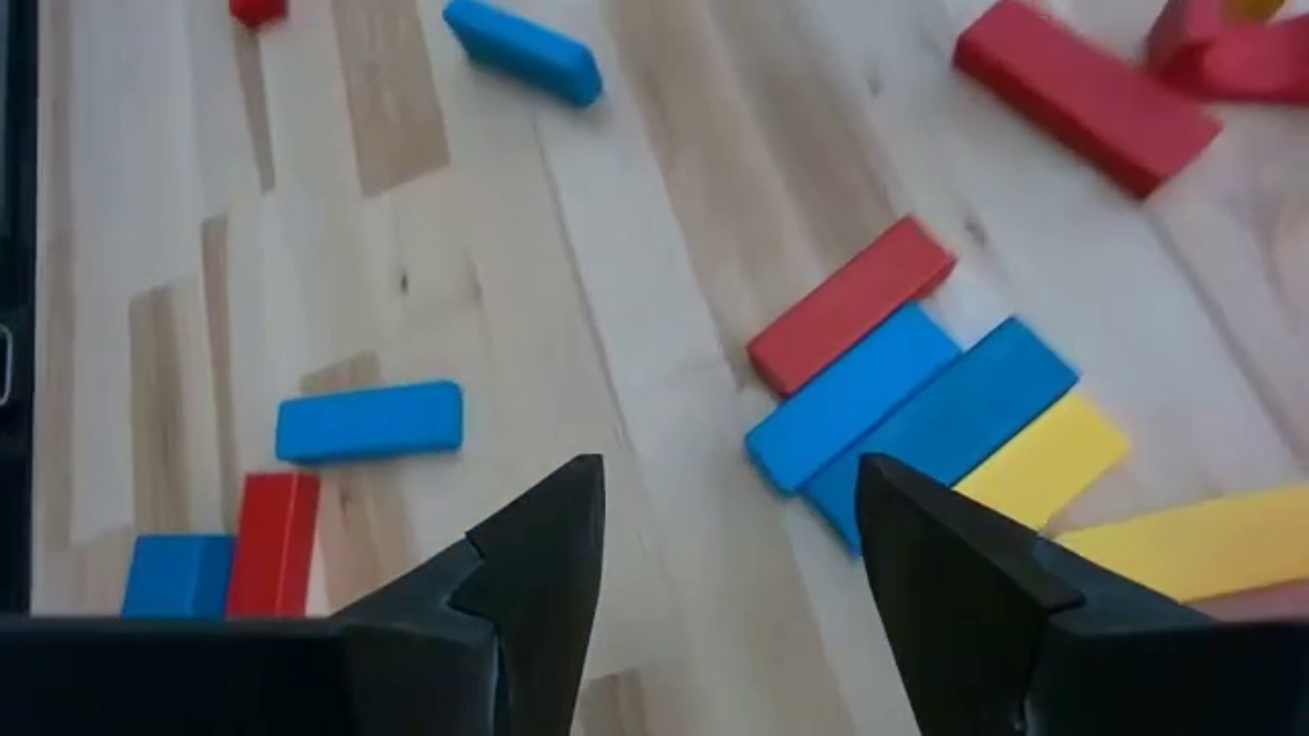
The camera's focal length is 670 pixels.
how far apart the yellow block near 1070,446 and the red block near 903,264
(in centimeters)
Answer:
Approximately 7.9 centimeters.
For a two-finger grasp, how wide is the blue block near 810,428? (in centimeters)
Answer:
Approximately 2.4 centimeters.
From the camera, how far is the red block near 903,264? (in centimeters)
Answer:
Approximately 23.1 centimeters.
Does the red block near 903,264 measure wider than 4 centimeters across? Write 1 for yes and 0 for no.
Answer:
0
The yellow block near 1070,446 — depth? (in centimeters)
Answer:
Approximately 20.5 centimeters.
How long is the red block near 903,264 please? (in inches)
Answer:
Approximately 3.0 inches.
